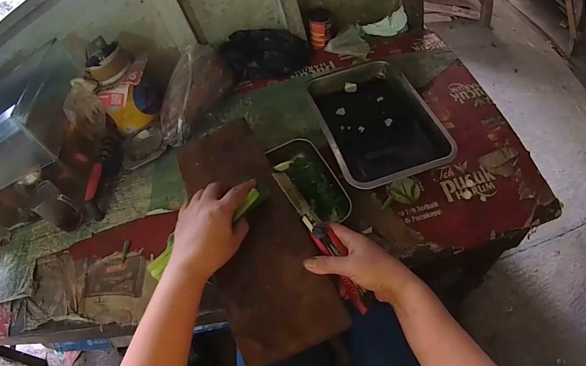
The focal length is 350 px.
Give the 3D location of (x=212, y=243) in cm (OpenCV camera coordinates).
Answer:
(-9.9, 7.5, 42.2)

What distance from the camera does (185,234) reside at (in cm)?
43.1

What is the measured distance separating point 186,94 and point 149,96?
0.148 metres

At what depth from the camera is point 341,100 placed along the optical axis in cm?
73.2

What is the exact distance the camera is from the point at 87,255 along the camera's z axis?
0.641 metres

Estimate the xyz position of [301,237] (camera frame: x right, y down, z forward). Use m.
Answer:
(0.012, 0.077, 0.491)

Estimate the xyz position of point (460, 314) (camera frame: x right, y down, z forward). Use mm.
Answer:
(551, 407, 975)

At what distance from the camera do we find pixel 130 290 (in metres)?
0.577

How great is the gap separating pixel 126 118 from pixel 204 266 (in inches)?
21.05

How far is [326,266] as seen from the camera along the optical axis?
442 millimetres

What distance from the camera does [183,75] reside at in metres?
0.729

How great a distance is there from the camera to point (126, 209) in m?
0.686

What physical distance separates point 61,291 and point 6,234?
343mm

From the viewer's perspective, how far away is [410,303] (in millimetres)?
390

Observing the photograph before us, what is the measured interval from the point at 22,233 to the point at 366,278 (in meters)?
0.857

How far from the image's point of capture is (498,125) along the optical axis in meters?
0.609

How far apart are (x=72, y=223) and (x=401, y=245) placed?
68.5cm
